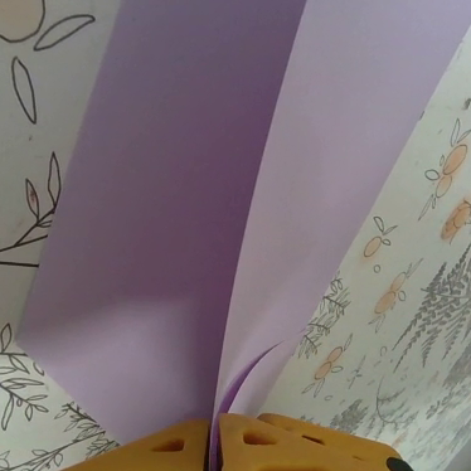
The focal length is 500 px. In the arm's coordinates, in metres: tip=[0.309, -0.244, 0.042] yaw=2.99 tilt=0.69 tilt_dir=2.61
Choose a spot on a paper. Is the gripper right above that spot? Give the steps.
Paper: at (184, 169)
Spot straight below the gripper: (151, 368)
Gap right in the image: about 0.015 m
Gap up in the image: about 0.041 m
Image right, in the arm's axes = (cos(yaw), sin(yaw)) = (cos(2.99), sin(2.99)) = (-0.989, 0.151)
Image up, in the arm's axes = (-sin(yaw), cos(yaw)) = (-0.151, -0.989)
Move = gap right * image right + gap up * image up = 0.015 * (-0.989, 0.151) + 0.041 * (-0.151, -0.989) = (-0.021, -0.038) m
Target = tip + move = (0.309, -0.244) + (-0.021, -0.038) = (0.288, -0.282) m
Distance to move = sqrt((-0.021)^2 + (-0.038)^2) = 0.043 m
Lined up (within 0.02 m)? 0.043 >= 0.02, so no
